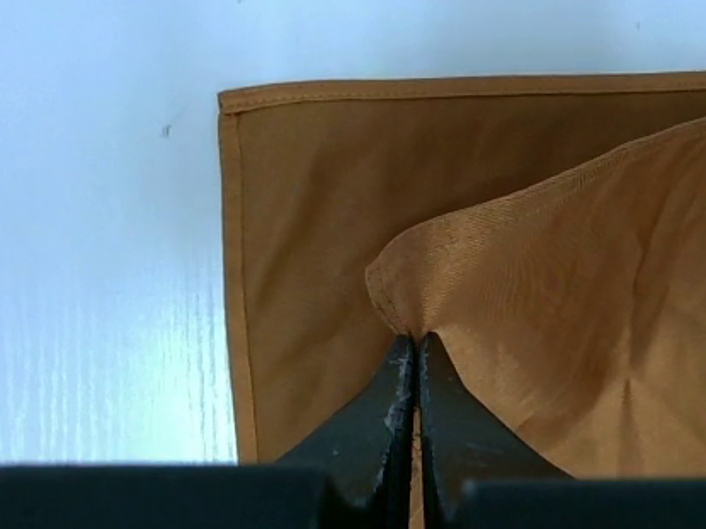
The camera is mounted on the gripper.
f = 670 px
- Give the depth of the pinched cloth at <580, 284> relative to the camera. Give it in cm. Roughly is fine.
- It's about 26 cm away.
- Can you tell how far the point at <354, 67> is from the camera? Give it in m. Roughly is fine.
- That's 0.26 m.
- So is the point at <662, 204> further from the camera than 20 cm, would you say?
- yes
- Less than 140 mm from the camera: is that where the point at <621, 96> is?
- no
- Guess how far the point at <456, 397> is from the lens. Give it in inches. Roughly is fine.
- The point at <456, 397> sits about 4 in away.
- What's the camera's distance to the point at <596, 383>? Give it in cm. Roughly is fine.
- The camera is 26 cm from the point at <596, 383>.
